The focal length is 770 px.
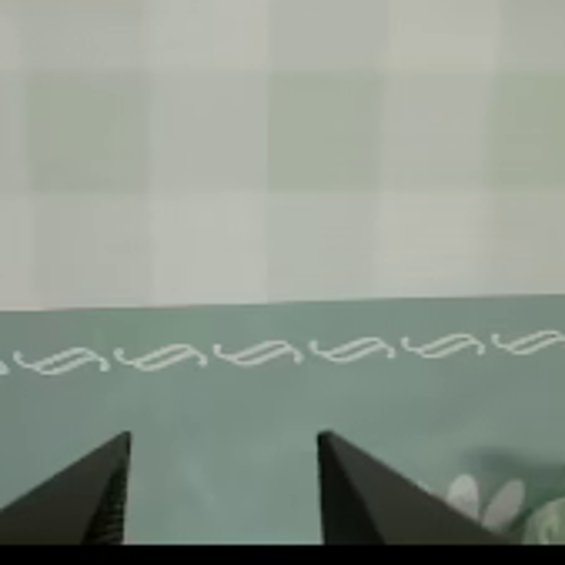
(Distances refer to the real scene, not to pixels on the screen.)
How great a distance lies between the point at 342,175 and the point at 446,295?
6.6 cm

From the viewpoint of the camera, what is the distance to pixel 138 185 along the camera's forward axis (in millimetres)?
273

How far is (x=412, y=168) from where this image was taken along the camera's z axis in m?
0.295

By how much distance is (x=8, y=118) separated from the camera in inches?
10.12

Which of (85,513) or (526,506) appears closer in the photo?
(85,513)

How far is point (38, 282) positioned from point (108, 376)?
45 mm

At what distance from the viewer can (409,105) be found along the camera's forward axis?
0.289 m

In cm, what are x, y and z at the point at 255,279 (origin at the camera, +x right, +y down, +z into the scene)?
(-1.0, -0.1, 29.2)

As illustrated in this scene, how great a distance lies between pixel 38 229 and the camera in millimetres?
268

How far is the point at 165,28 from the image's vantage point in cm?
26.2

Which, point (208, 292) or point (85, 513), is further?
point (208, 292)

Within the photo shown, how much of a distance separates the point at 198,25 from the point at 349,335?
0.130m

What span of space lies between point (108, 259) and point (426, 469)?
161 mm

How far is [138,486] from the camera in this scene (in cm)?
30.0

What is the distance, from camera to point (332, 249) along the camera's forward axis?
0.296 meters

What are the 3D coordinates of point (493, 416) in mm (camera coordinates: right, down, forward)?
(88, 56, 330)

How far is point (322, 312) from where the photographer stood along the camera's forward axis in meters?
0.301

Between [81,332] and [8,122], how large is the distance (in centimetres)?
8.0

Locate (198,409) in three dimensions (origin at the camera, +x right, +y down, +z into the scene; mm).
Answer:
(-33, 50, 299)

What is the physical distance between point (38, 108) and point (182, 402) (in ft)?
0.400
